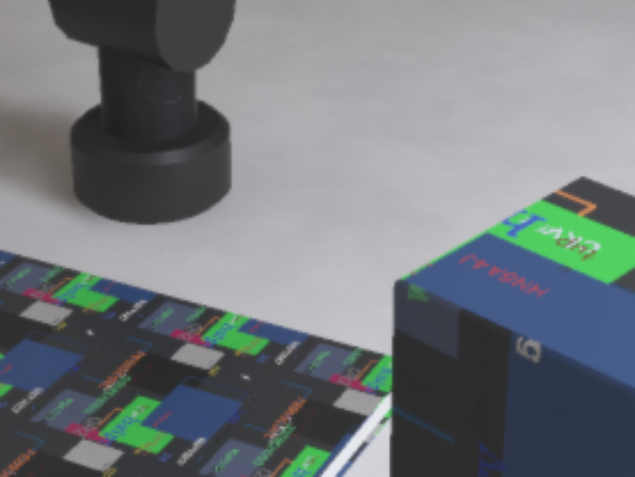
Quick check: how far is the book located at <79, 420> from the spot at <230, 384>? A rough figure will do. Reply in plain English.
The distance is about 56mm.
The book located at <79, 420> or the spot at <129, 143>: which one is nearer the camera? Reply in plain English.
I'd say the book located at <79, 420>.
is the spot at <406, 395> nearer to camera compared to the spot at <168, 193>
Yes
